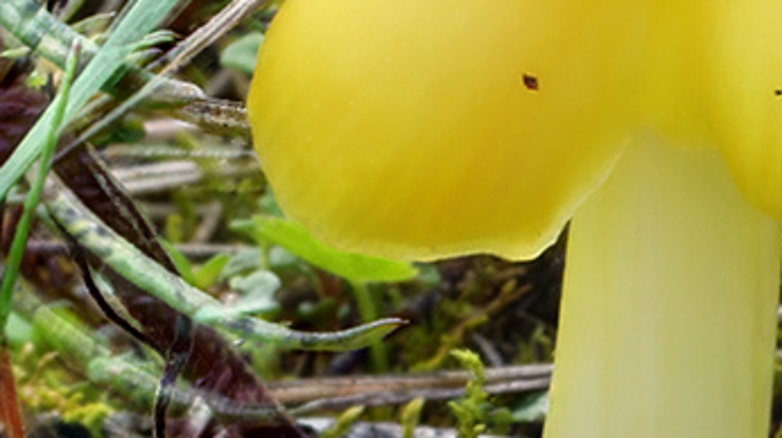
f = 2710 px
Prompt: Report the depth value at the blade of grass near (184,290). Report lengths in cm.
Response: 13.3 cm

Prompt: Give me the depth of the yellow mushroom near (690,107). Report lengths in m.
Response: 0.123 m

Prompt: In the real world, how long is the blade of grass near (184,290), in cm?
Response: 1.7 cm

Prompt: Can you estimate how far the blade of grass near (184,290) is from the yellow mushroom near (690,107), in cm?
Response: 2.8 cm

